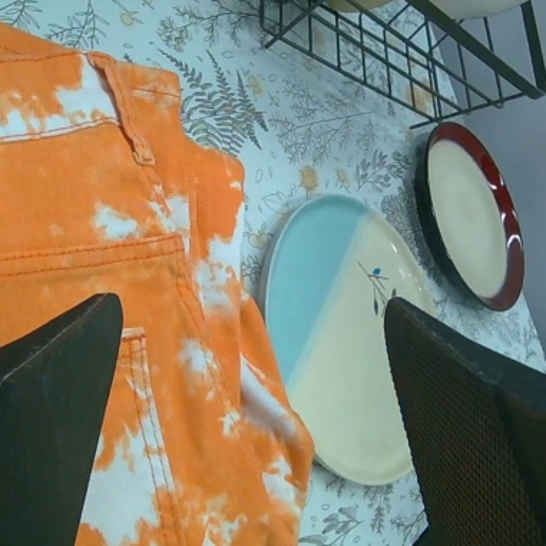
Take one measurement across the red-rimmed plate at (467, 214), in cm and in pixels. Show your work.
Real size ≈ 19.8 cm
Edges: (440, 126), (497, 310)
Size in pixels = √((497 − 440)² + (310 − 126)²) = 193 px
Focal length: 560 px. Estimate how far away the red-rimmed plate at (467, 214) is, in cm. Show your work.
Distance = focal length × real size / size in pixels = 560 × 19.8 / 193 = 57.5 cm
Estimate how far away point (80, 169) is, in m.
0.25
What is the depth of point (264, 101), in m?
0.42
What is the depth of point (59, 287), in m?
0.23
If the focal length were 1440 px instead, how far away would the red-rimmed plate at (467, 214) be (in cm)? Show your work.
Distance = focal length × real size / size in pixels = 1440 × 19.8 / 193 = 147.7 cm
